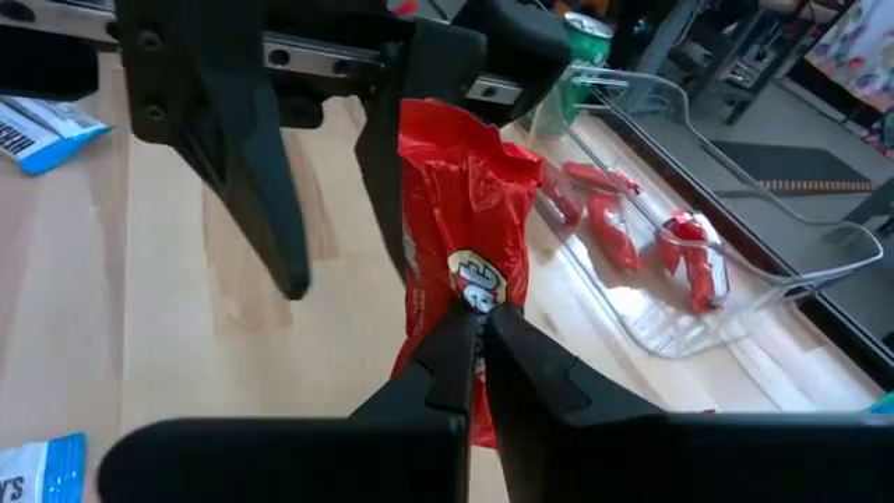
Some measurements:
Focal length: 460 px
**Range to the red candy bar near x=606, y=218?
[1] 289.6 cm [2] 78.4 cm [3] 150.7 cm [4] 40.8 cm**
4

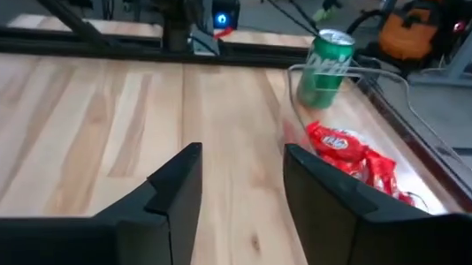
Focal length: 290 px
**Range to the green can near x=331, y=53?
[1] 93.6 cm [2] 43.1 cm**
2

